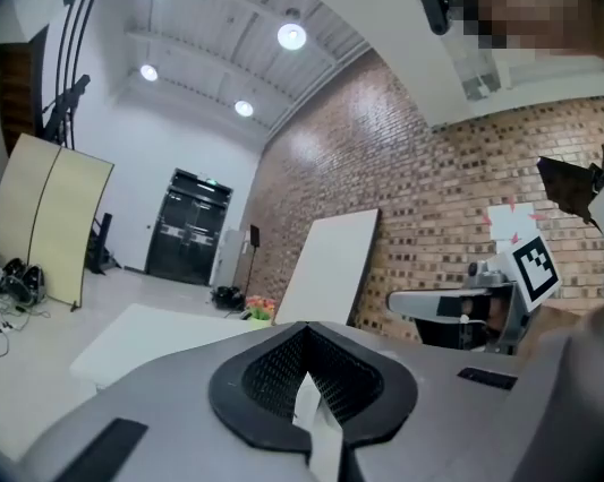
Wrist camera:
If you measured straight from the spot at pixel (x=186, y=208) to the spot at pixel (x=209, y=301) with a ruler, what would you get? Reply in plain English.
The vector from the spot at pixel (x=186, y=208) to the spot at pixel (x=209, y=301) has a length of 9.8 feet.
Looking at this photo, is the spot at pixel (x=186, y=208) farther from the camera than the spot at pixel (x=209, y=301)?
yep
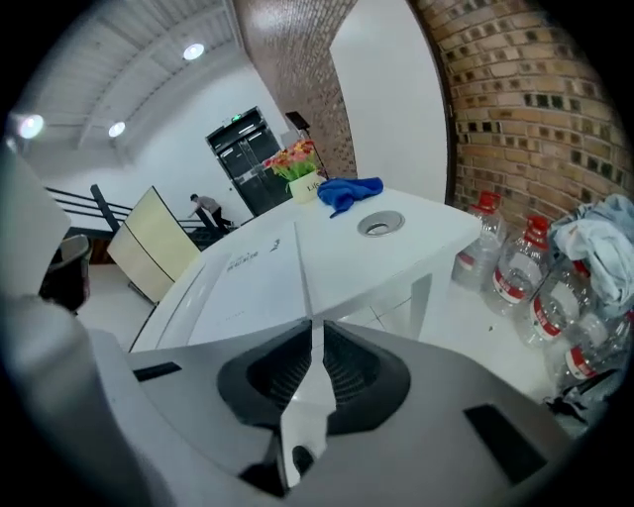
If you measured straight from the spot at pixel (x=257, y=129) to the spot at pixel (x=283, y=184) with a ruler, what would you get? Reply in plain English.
The vector from the spot at pixel (x=257, y=129) to the spot at pixel (x=283, y=184) has a length of 6.8 feet.
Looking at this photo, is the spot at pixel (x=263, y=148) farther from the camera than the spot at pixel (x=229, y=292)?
yep
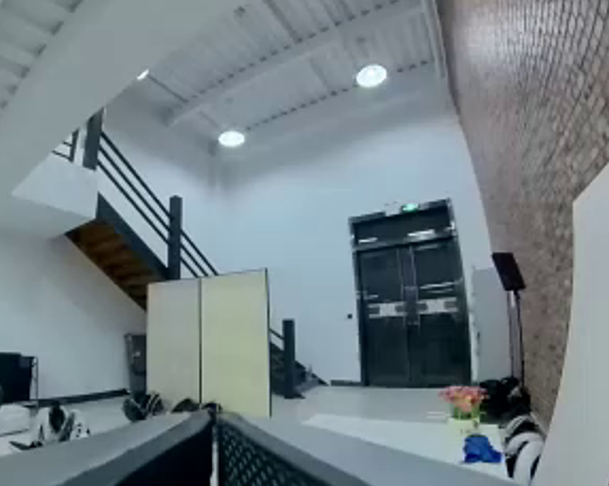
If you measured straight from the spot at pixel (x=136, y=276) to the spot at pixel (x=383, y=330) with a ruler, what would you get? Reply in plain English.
The vector from the spot at pixel (x=136, y=276) to the spot at pixel (x=383, y=330) has a length of 15.1 feet.
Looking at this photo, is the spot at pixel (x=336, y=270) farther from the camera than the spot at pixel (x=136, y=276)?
yep
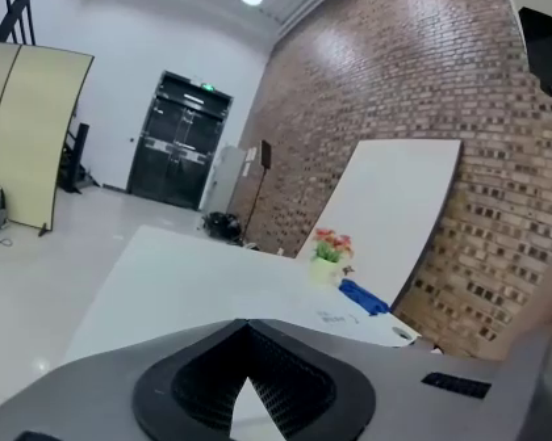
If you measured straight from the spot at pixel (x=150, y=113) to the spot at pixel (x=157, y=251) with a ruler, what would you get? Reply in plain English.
The vector from the spot at pixel (x=150, y=113) to the spot at pixel (x=157, y=251) has a length of 17.3 feet.
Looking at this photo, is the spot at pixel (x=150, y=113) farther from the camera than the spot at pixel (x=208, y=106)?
nope
